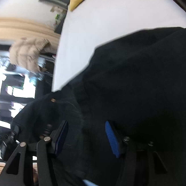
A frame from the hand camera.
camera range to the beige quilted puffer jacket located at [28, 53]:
86.4 cm
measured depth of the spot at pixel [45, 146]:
6.1 cm
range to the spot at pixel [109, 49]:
16.4 cm
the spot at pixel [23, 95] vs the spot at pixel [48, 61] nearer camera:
The spot at pixel [48, 61]
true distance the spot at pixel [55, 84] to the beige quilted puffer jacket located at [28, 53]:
96.9 cm
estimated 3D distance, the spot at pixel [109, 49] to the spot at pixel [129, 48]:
4.5 cm
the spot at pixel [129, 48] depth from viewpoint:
13.4 cm
